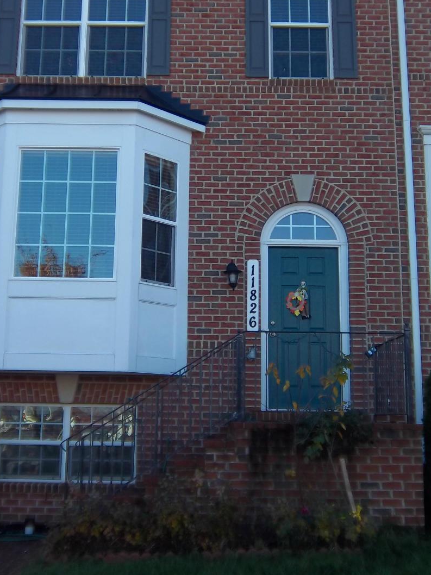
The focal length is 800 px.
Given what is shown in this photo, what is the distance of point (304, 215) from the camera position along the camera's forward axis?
9771mm

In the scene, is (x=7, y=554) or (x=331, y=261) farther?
(x=331, y=261)

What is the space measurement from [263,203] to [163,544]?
4.25m

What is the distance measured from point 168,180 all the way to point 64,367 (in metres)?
2.53

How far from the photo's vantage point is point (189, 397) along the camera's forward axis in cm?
833

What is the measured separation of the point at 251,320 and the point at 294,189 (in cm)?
168

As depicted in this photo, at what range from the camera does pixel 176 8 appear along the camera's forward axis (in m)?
10.1

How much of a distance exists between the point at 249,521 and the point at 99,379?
8.37 ft

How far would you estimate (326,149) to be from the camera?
9832 millimetres

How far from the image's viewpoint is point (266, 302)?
953cm

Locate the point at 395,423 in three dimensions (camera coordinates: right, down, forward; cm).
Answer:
(177, 133, 801)

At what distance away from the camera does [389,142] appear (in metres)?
9.85

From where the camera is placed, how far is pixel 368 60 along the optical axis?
33.0 feet

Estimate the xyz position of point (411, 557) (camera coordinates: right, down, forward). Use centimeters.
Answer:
(164, 227, 693)

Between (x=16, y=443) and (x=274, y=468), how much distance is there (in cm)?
321

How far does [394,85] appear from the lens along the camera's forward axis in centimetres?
1002

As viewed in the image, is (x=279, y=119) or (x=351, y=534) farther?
(x=279, y=119)

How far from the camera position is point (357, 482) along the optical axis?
7.89 m

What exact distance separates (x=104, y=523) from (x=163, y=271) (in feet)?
10.6

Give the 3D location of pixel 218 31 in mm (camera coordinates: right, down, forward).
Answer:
(36, -3269, 10074)

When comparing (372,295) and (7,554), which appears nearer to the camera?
(7,554)
